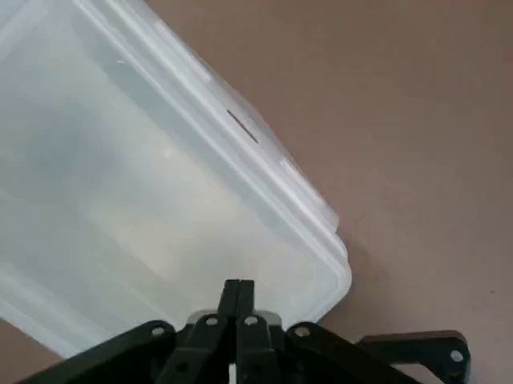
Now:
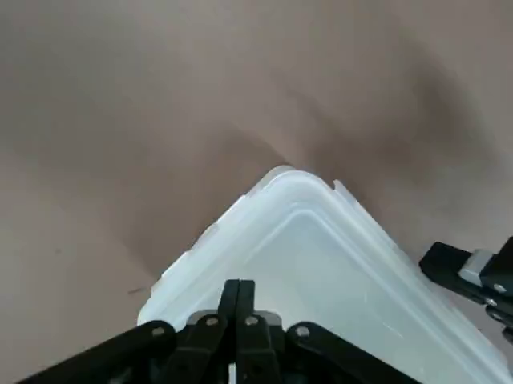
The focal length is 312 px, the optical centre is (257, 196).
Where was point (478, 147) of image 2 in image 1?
[338, 45]
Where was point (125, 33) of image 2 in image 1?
out of view
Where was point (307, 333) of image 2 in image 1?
on the gripper
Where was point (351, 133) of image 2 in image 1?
[206, 18]
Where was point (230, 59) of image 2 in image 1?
out of view
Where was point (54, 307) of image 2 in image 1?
out of view
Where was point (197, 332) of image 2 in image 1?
on the gripper
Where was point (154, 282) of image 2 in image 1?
out of view
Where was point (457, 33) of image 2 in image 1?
out of view
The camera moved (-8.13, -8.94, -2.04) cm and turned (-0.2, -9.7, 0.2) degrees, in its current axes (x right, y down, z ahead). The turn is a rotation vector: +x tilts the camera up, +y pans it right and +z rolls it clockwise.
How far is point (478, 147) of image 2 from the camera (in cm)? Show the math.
Same point in image 1: (338, 45)
Lens distortion: small
Without the rotation = (338, 45) rotated by (0.2, 9.7, -0.2) degrees = (397, 34)
Shift in y = 34 - 147 = -113 px
Pixels from centre = 34 - 196 = -162 px
Depth = (focal length * move down - pixels from centre * move ahead) / shift = (312 * (-8.94) - (-162) * (-2.04)) / (-113) = (-2789.28 - 330.48) / (-113) = -3119.76 / (-113) = 27.6 cm
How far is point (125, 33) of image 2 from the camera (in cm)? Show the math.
Same point in image 1: out of view, so can't triangulate
Depth ≈ 25.8 cm
